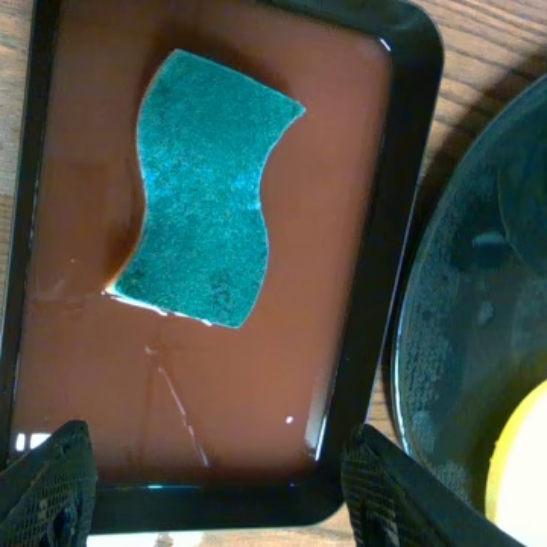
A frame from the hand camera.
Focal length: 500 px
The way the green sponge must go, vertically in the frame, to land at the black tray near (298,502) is down.
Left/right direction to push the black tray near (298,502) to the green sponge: left.
